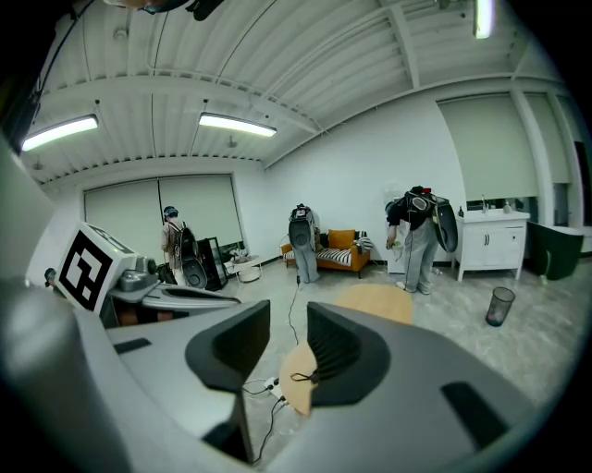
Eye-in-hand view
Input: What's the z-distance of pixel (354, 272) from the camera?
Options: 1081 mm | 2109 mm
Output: 2109 mm
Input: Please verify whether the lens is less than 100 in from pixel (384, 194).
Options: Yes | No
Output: Yes
